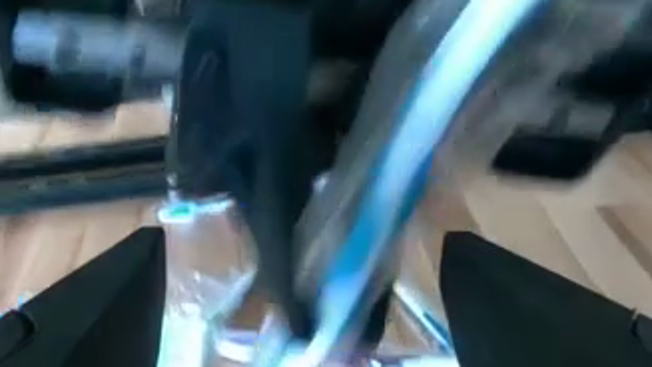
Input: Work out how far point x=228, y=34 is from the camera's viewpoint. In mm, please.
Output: 150 mm
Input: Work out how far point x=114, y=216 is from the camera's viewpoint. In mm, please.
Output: 540 mm
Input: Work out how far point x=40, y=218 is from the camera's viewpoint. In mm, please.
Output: 544 mm
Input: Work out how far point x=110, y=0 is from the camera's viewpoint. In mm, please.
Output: 164 mm
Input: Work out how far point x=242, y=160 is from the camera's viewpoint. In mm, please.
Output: 161 mm
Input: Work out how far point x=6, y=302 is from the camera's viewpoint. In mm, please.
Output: 460 mm
